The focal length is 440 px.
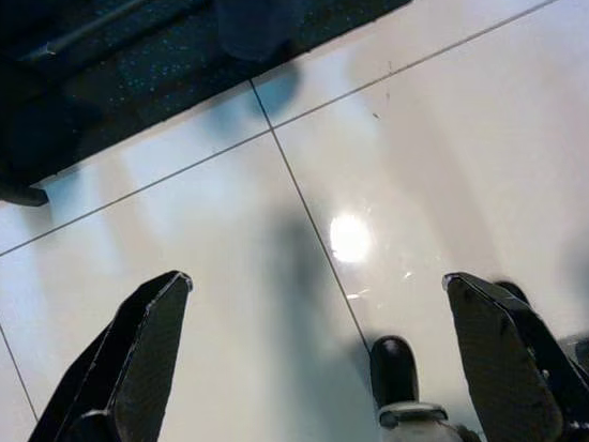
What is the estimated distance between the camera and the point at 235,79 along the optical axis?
69.0cm

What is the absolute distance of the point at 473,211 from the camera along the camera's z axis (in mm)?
647

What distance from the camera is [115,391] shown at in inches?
2.71

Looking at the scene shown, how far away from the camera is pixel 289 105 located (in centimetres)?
67.4

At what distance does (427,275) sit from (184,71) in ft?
1.62

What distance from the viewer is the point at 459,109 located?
64.7 centimetres

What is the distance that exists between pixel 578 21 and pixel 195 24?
0.57 meters

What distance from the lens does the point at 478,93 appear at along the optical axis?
25.49 inches

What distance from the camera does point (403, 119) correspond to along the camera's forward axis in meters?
0.66

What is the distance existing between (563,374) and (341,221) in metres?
0.60

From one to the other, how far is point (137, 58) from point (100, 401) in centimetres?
71.8

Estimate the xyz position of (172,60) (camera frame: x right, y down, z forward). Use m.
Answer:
(-0.192, -0.255, 0.687)

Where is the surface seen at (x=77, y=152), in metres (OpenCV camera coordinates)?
(-0.361, -0.115, 0.718)

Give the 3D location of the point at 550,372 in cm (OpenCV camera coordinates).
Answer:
(4.3, 2.5, 7.2)

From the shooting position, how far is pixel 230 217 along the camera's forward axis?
0.69m

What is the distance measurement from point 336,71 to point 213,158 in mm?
232

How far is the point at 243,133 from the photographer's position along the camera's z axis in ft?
2.26

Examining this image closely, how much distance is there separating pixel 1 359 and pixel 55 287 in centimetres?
15.6
